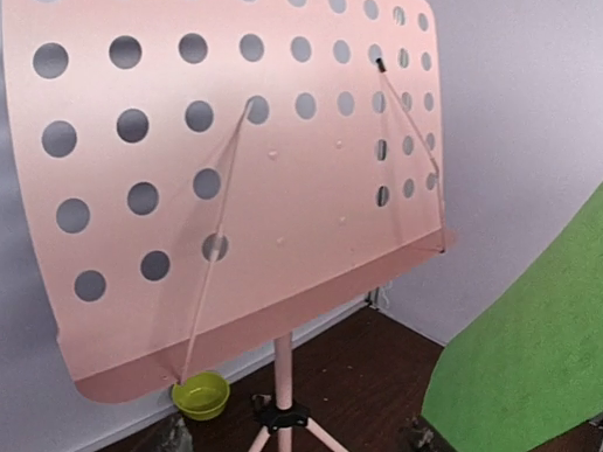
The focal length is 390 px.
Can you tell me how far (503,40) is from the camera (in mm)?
664

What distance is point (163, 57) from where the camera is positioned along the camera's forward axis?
0.690 feet

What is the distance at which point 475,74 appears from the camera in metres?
0.735

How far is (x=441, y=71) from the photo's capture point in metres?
0.792

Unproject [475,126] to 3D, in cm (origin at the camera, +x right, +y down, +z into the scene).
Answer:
(37.2, -21.3, 77.3)

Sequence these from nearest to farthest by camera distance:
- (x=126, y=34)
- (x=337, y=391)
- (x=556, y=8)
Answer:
1. (x=126, y=34)
2. (x=556, y=8)
3. (x=337, y=391)

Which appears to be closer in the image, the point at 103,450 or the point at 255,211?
the point at 255,211

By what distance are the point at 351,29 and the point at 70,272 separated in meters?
0.277

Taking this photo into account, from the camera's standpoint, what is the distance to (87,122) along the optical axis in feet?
0.623

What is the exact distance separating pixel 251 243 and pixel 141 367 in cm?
11.5

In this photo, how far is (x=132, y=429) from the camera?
2.141 ft

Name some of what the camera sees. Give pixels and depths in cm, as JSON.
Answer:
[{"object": "small lime-green bowl", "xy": [200, 395], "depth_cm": 73.0}]

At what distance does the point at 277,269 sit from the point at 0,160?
16.10 inches

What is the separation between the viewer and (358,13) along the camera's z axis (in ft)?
0.988

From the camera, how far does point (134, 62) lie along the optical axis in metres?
0.203

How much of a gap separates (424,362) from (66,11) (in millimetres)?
911

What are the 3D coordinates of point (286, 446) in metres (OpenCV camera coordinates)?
(-0.018, 0.298, 0.475)

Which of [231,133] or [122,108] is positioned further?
[231,133]
